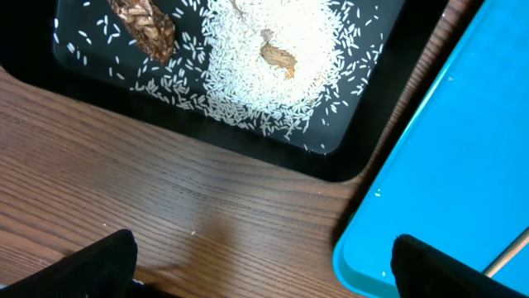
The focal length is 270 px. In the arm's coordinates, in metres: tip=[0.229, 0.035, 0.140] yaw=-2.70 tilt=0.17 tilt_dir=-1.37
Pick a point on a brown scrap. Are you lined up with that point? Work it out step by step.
Brown scrap: at (276, 56)
Where the gripper would land: (257, 147)
Gap right in the picture ≈ 0.013 m
Gap up in the picture ≈ 0.070 m
Picture right, in the arm's axes = (cos(yaw), sin(yaw)) = (cos(-2.70), sin(-2.70)) = (-0.904, -0.427)
Picture up, in the arm's axes = (-sin(yaw), cos(yaw)) = (0.427, -0.904)
Move = gap right * picture right + gap up * picture up = 0.013 * (-0.904, -0.427) + 0.070 * (0.427, -0.904) = (0.018, -0.069) m
Target = tip + move = (0.229, 0.035) + (0.018, -0.069) = (0.247, -0.034) m
Length of the move = sqrt(0.018^2 + (-0.069)^2) = 0.071 m
Lined up (within 0.02 m)? 0.071 >= 0.02, so no
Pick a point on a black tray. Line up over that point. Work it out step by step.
Black tray: at (28, 57)
Where the gripper would land: (257, 147)
Gap right in the picture ≈ -0.163 m
Gap up in the picture ≈ 0.066 m
Picture right, in the arm's axes = (cos(yaw), sin(yaw)) = (cos(-2.70), sin(-2.70)) = (-0.904, -0.427)
Picture up, in the arm's axes = (-sin(yaw), cos(yaw)) = (0.427, -0.904)
Move = gap right * picture right + gap up * picture up = -0.163 * (-0.904, -0.427) + 0.066 * (0.427, -0.904) = (0.176, 0.010) m
Target = tip + move = (0.229, 0.035) + (0.176, 0.010) = (0.405, 0.045) m
Length of the move = sqrt(0.176^2 + 0.010^2) = 0.176 m
Lined up to begin with (within 0.02 m)? 0.176 >= 0.02, so no
